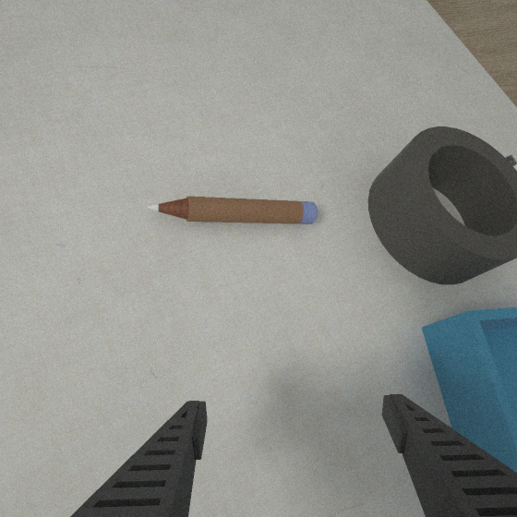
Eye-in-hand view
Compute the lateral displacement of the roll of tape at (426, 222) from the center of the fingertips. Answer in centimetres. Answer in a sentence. The side-to-side move that centers the gripper on the roll of tape at (426, 222) is 10 centimetres to the right.
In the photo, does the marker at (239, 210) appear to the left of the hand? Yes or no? yes
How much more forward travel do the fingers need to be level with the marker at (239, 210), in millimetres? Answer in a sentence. The along-axis distance from the fingertips to the marker at (239, 210) works out to 125 millimetres.
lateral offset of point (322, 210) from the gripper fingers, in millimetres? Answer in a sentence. The left/right displacement of point (322, 210) relative to the tool tip is 36 millimetres to the right.
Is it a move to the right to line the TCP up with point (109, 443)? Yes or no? no
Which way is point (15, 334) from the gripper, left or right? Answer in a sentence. To reach point (15, 334), the hand has to go left.
